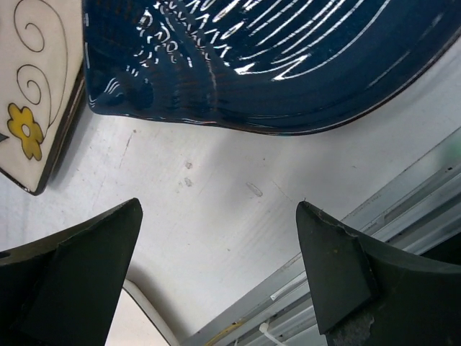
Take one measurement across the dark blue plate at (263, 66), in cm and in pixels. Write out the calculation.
Real size ≈ 17.0 cm
Edge pixels: (86, 67), (427, 67)
Apparent size = 427 - 86 = 341 px
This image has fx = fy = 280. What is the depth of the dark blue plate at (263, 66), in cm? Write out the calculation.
Distance from the camera = focal length * real size / apparent size = 280 * 17.0 / 341 = 14.0 cm
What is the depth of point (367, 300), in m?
0.08
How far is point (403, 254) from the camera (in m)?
0.08
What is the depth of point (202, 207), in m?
0.22
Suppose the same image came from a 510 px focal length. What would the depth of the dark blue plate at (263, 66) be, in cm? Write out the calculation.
Distance from the camera = focal length * real size / apparent size = 510 * 17.0 / 341 = 25.4 cm
